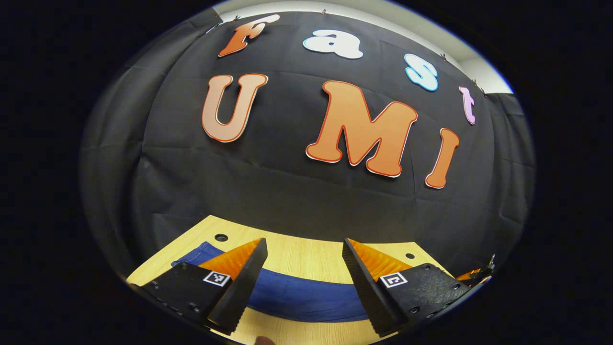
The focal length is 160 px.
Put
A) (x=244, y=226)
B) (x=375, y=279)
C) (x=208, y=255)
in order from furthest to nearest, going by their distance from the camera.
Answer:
(x=244, y=226), (x=208, y=255), (x=375, y=279)

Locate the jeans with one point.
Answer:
(296,295)

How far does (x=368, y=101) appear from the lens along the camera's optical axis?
0.43 meters

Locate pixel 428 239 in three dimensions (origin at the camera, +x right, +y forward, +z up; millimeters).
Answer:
(820, 695, -491)

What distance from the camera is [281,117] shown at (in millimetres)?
477

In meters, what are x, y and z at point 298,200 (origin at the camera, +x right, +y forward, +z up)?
(-0.031, 0.576, -0.109)

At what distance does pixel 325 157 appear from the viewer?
1.671ft

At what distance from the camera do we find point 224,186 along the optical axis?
1.840 ft

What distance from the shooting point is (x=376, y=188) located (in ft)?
1.81

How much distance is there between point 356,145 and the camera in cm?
48.9

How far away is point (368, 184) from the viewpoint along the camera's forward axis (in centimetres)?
54.8

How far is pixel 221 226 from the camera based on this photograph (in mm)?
559

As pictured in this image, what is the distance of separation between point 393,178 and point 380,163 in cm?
10.4

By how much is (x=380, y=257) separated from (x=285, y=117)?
1.638 ft

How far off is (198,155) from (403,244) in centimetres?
114.9

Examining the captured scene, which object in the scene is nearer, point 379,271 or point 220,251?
point 379,271

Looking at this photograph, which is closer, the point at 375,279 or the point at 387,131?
the point at 375,279

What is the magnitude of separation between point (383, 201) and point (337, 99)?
48.7cm
